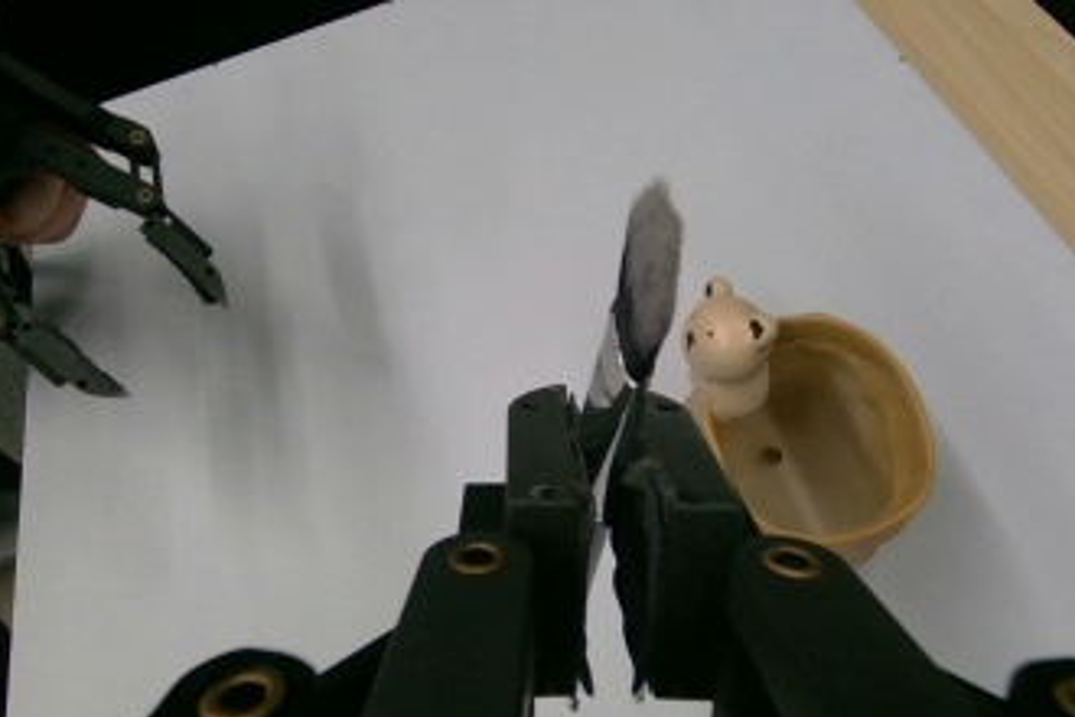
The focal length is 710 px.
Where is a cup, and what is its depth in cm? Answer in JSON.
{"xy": [822, 435], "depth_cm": 27.5}
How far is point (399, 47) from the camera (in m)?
0.449
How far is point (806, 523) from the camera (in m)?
0.272
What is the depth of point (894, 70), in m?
0.374
